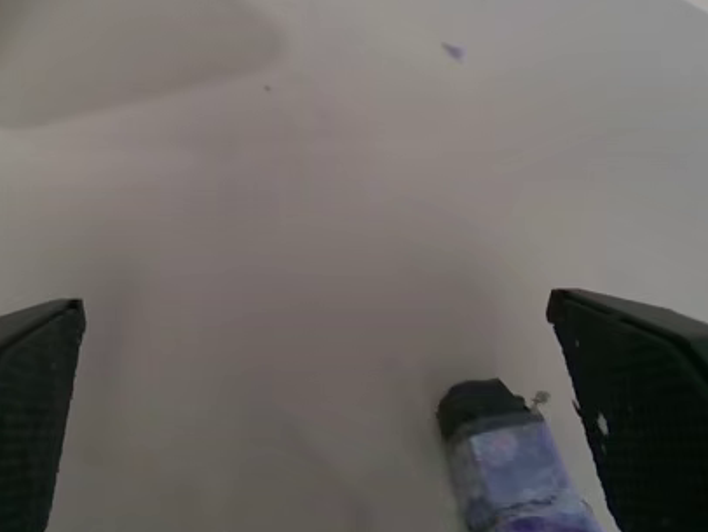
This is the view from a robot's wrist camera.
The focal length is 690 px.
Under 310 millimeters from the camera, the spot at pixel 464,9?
yes

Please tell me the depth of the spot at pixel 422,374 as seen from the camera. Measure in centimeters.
about 15.5 centimeters

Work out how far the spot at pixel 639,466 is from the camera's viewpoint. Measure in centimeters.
about 8.3 centimeters

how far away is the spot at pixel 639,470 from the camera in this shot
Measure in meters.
about 0.083 meters

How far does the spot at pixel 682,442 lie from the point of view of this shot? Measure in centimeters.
about 7.5 centimeters

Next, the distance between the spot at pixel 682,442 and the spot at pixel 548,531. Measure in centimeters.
about 6.3 centimeters

